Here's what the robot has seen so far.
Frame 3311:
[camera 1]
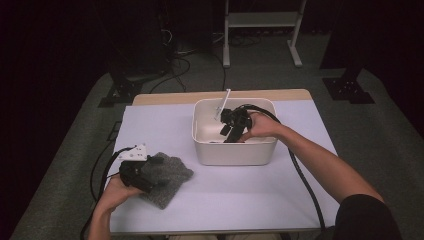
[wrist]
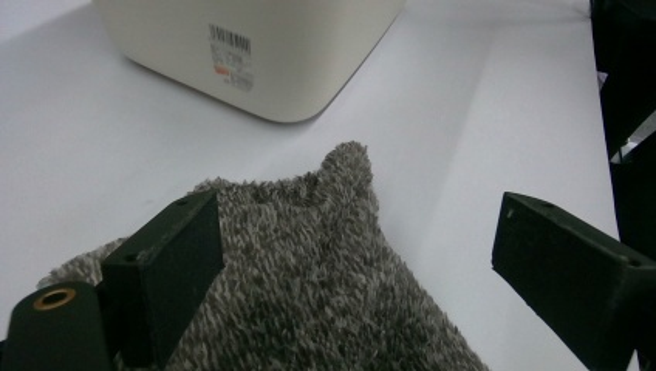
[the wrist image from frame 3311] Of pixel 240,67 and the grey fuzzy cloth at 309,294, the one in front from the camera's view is the grey fuzzy cloth at 309,294.
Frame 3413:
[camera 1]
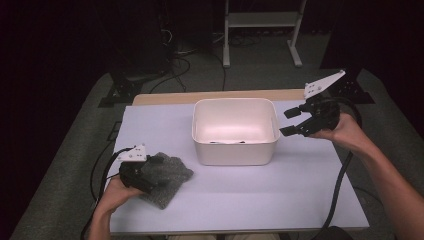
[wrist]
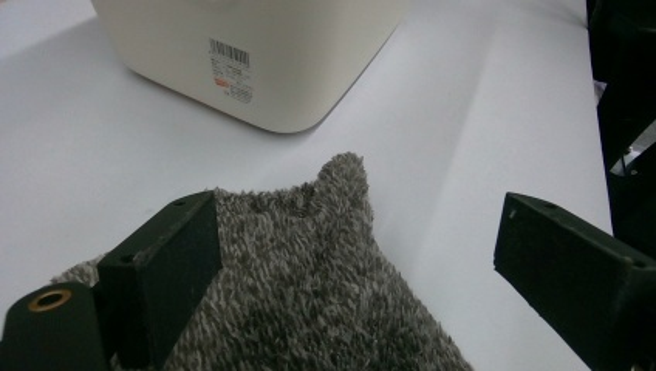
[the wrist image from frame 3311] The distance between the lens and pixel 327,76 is 206 millimeters.
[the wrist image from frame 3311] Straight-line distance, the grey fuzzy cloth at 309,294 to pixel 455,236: 111 millimeters.
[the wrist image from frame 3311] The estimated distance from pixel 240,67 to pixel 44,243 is 133 millimeters.
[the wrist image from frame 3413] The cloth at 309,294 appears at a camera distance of 119 millimeters.
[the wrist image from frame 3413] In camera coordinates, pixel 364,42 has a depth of 242 millimeters.
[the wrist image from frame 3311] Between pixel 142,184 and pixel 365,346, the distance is 148 millimeters.
